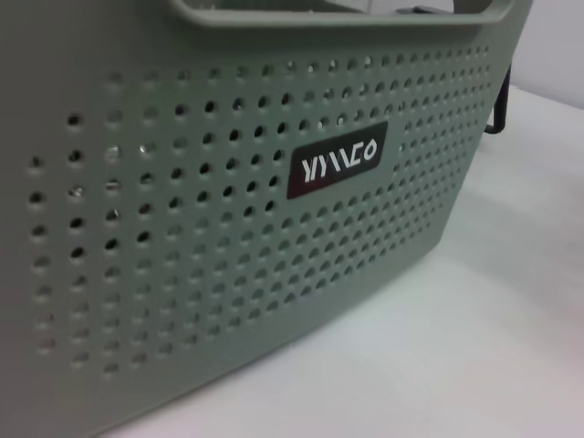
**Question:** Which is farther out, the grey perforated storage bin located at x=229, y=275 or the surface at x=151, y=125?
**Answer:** grey perforated storage bin located at x=229, y=275

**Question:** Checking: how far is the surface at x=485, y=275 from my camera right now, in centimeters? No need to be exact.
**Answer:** 37

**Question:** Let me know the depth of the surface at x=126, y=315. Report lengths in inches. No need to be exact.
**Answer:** 7

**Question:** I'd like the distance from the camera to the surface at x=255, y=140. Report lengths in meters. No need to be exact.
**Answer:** 0.19

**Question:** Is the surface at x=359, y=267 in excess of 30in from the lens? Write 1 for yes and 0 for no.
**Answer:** 0

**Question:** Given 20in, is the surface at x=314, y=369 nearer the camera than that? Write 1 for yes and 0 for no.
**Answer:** 1

